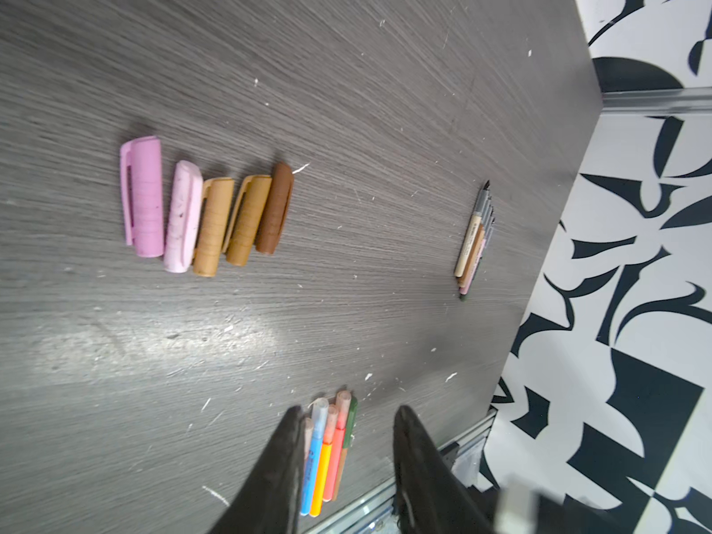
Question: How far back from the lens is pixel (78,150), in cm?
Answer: 13.3

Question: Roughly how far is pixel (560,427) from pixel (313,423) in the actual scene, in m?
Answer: 0.685

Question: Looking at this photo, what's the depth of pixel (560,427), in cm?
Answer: 71.3

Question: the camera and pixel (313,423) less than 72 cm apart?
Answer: Yes

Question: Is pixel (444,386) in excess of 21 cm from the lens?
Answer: Yes

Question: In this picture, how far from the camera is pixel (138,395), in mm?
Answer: 185

